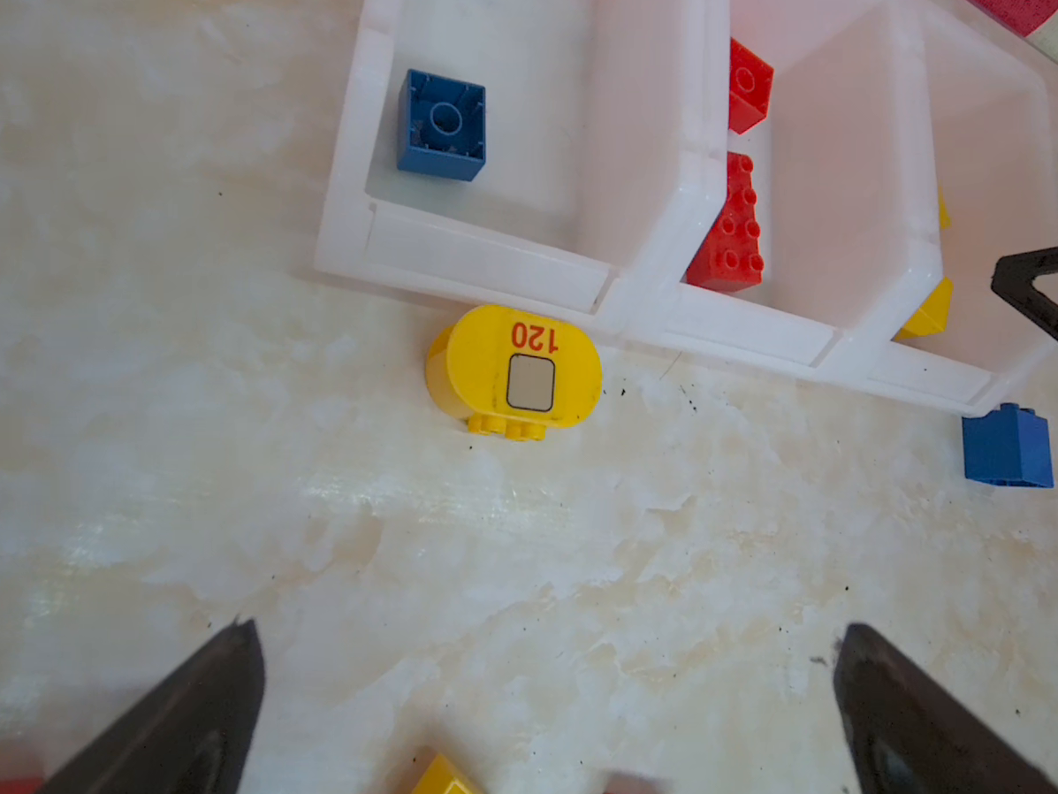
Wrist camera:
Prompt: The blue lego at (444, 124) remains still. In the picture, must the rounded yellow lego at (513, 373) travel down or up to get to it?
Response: up

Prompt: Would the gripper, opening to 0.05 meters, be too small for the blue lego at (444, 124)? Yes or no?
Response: no

